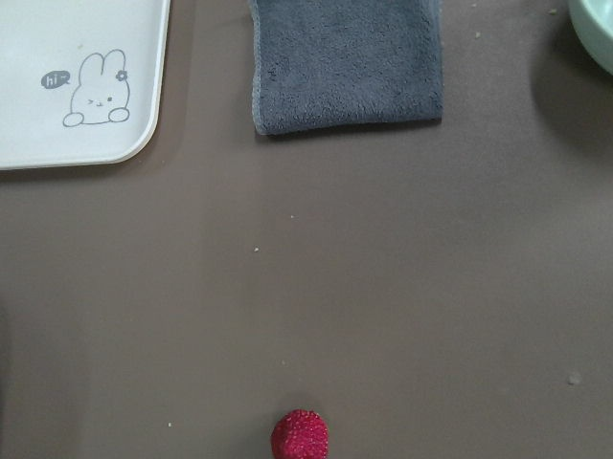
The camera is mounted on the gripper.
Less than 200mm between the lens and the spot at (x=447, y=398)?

Nope.

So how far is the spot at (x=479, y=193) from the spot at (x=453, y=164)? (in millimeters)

23mm.

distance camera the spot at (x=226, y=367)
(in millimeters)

278mm.

